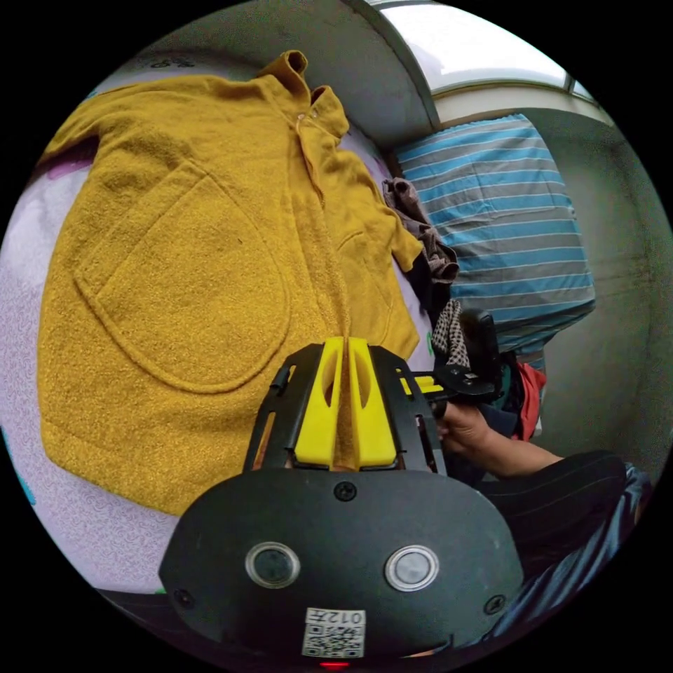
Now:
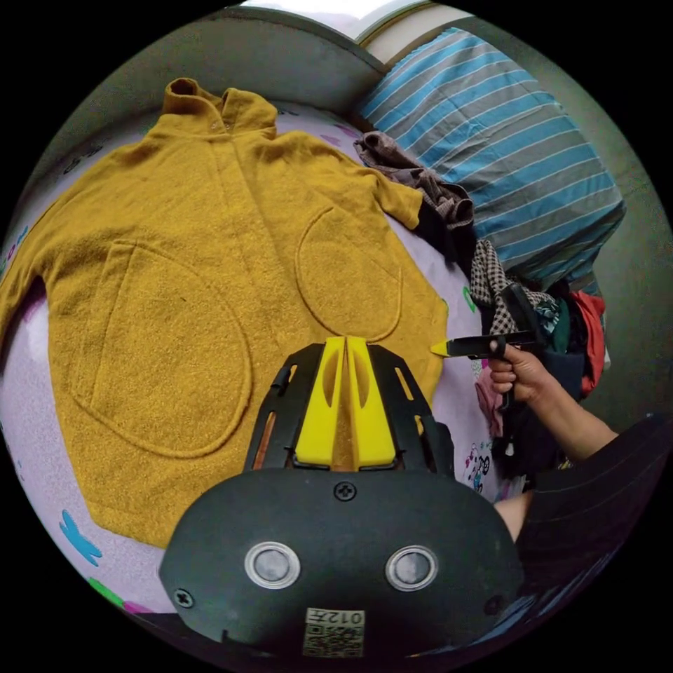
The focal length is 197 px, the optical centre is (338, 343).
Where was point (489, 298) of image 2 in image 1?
[446, 347]
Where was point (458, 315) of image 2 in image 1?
[419, 354]
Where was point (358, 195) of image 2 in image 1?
[383, 231]
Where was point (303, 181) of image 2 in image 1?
[345, 202]
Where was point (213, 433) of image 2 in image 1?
[234, 371]
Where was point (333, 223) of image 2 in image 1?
[359, 245]
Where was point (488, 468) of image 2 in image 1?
hidden
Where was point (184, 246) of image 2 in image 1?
[249, 199]
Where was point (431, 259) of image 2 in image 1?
[411, 301]
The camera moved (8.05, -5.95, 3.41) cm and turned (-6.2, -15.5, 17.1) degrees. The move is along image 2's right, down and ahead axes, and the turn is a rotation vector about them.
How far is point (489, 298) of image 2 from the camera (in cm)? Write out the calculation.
In image 1: (446, 347)
Lens distortion: too large to triangulate
Depth by eye: about 61.6 cm
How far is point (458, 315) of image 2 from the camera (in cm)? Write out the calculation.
In image 1: (419, 354)
Lens distortion: too large to triangulate
Depth by eye: about 52.3 cm
